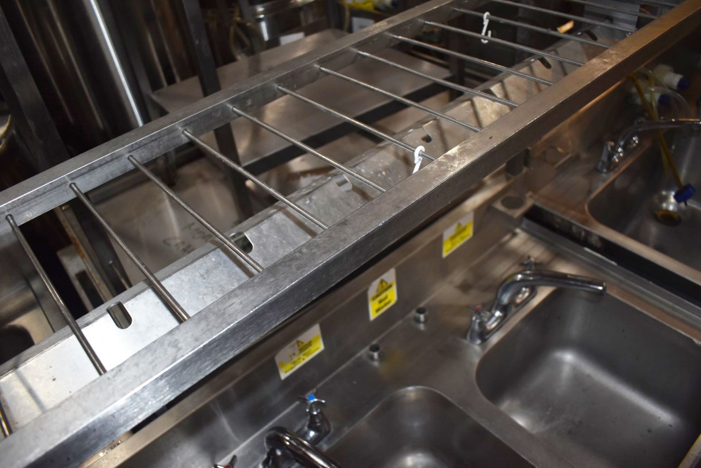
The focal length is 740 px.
the yellow warning sticker at [299, 352] actual length: 8.4 centimeters
